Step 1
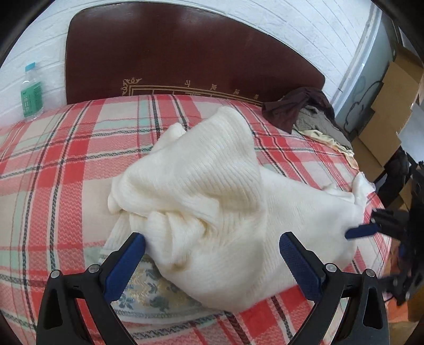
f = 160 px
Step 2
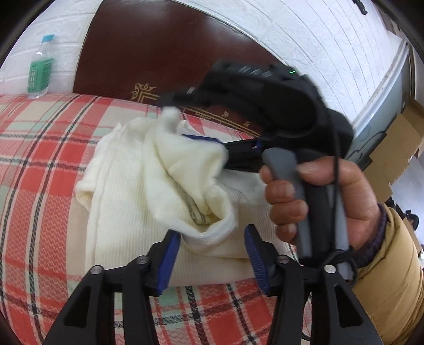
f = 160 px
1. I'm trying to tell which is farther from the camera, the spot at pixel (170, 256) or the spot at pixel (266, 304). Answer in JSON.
{"estimate": "spot at pixel (266, 304)"}
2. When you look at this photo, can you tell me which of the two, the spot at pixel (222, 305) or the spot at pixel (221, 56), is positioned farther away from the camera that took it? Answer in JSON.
{"estimate": "spot at pixel (221, 56)"}
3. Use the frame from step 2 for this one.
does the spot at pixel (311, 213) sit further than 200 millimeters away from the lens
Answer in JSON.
{"estimate": false}
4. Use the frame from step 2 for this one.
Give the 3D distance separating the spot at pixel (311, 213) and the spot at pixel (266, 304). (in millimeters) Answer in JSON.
{"estimate_mm": 144}
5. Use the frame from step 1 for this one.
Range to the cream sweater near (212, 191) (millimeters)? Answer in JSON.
{"estimate_mm": 127}
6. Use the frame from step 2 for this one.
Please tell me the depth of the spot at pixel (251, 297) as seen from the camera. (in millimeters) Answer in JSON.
{"estimate_mm": 157}
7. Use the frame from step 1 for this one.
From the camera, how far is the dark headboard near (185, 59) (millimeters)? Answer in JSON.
{"estimate_mm": 323}
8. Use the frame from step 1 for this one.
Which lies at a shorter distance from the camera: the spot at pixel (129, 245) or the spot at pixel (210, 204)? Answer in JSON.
{"estimate": "spot at pixel (129, 245)"}
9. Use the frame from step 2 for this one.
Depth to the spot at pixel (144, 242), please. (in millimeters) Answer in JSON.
{"estimate_mm": 120}
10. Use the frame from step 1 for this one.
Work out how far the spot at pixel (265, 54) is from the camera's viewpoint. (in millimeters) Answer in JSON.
{"estimate_mm": 359}
